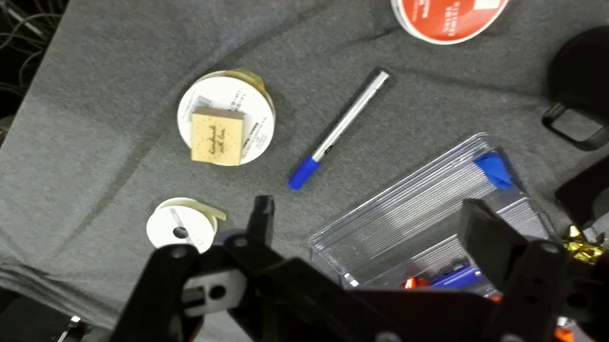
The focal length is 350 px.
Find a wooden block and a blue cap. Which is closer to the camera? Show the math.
Wooden block: pixel (216, 122), depth ~ 34.0 cm
Blue cap: pixel (309, 165), depth ~ 40.3 cm
Depths: 34.0 < 40.3
Closer to the camera: wooden block
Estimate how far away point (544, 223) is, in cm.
44.8
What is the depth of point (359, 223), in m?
0.458
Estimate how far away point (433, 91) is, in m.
0.371
